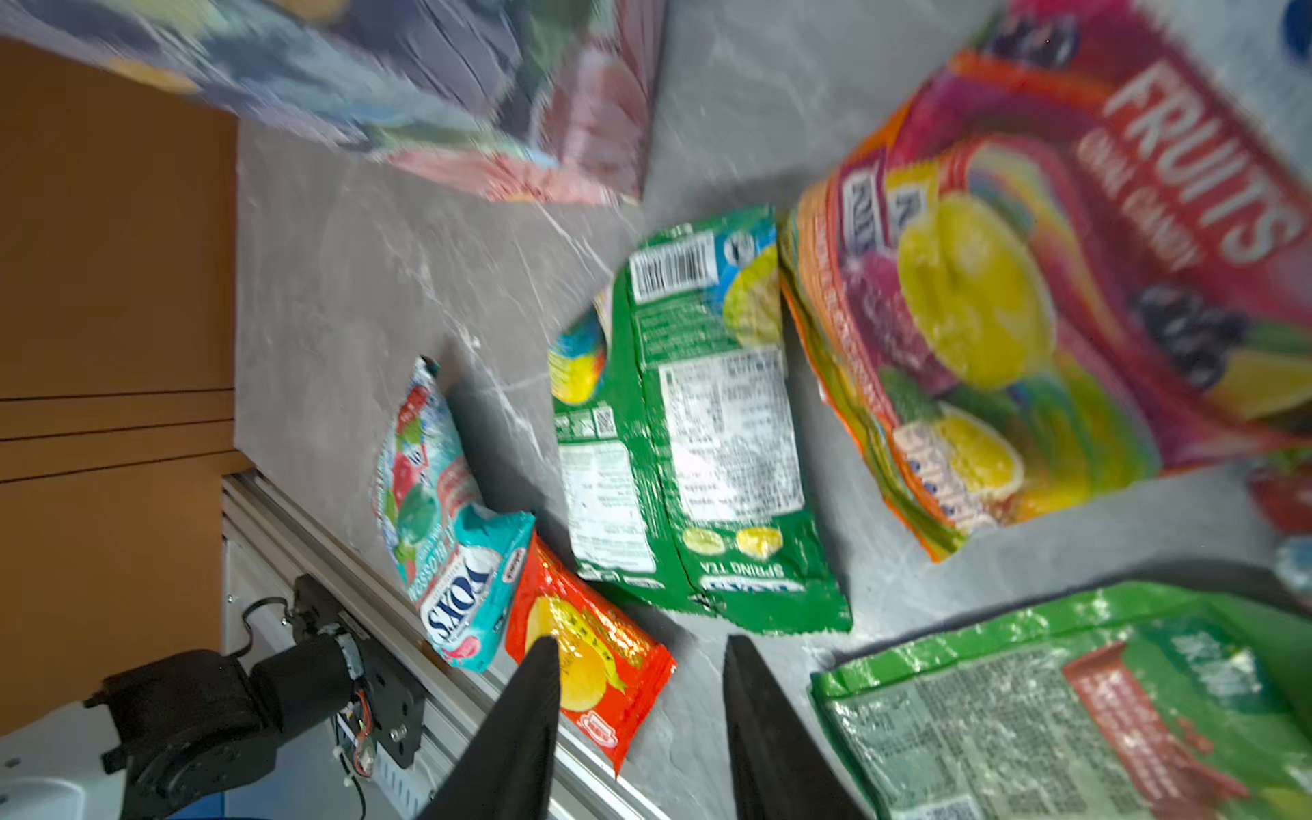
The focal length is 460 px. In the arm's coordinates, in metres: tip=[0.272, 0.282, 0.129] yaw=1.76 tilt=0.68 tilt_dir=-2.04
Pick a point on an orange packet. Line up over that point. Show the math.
Orange packet: at (617, 667)
Where the gripper would land: (776, 530)
Offset right in the image ≈ -0.084 m
Offset up in the image ≈ -0.088 m
Image right, in the arm's axes = (cos(yaw), sin(yaw)) = (cos(1.76), sin(1.76)) = (-0.188, 0.982)
Image up, in the arm's axes = (-sin(yaw), cos(yaw)) = (-0.982, -0.188)
Move = offset right × image right + offset up × image up = -0.084 × (-0.188, 0.982) + (-0.088) × (-0.982, -0.188) = (0.102, -0.066) m
Goal = tip + move = (0.272, 0.282) + (0.102, -0.066) = (0.374, 0.216) m
Distance to move = √(0.102² + (-0.066)²) = 0.121 m
Lined up to begin with (within 0.02 m)? 0.121 ≥ 0.02, so no
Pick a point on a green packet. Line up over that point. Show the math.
Green packet: at (689, 516)
Where the gripper would land: (776, 530)
Offset right in the image ≈ -0.034 m
Offset up in the image ≈ 0.000 m
Image right, in the arm's axes = (cos(yaw), sin(yaw)) = (cos(1.76), sin(1.76)) = (-0.188, 0.982)
Image up, in the arm's axes = (-sin(yaw), cos(yaw)) = (-0.982, -0.188)
Move = offset right × image right + offset up × image up = -0.034 × (-0.188, 0.982) + 0.000 × (-0.982, -0.188) = (0.006, -0.033) m
Goal = tip + move = (0.272, 0.282) + (0.006, -0.033) = (0.278, 0.249) m
Distance to move = √(0.006² + (-0.033)²) = 0.034 m
Lined up to begin with (within 0.02 m)? 0.034 ≥ 0.02, so no
